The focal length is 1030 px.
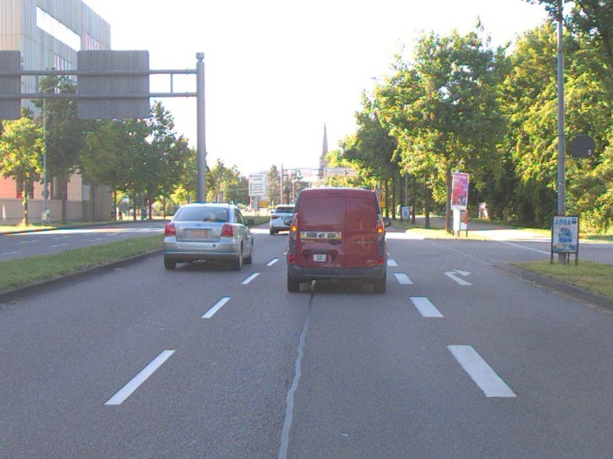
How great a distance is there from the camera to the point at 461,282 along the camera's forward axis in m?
20.8

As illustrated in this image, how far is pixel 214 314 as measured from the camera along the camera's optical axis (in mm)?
14492

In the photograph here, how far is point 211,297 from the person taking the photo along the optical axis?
55.8ft

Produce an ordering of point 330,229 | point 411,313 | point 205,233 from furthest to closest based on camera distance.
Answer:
point 205,233 > point 330,229 > point 411,313

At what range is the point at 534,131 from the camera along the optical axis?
198ft

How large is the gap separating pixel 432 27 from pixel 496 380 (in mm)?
42237

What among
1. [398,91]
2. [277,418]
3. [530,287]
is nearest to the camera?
[277,418]

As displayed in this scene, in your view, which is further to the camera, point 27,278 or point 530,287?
point 530,287

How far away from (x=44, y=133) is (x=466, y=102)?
1338 inches

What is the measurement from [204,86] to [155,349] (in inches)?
1446

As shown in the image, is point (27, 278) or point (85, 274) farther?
point (85, 274)

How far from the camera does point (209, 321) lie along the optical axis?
13.5m

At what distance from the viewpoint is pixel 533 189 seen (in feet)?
198

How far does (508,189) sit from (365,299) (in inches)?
1958

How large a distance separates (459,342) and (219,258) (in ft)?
37.0

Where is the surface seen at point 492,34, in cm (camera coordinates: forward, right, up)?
(4927, 901, 904)

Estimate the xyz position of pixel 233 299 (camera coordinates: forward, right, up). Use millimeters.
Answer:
(16479, -1160, -1068)

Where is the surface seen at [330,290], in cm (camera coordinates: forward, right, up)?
(1850, 44, -105)

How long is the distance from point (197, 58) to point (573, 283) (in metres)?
30.9

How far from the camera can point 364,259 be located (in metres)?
17.1

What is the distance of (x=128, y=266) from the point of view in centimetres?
2448

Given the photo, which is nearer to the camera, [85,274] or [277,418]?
[277,418]

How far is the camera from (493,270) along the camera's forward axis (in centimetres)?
2494
